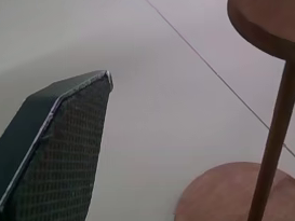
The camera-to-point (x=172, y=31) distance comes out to 56 cm.
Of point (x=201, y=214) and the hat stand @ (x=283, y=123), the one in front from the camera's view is the hat stand @ (x=283, y=123).
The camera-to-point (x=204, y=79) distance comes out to 50 cm.
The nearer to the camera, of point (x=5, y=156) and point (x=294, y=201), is point (x=5, y=156).
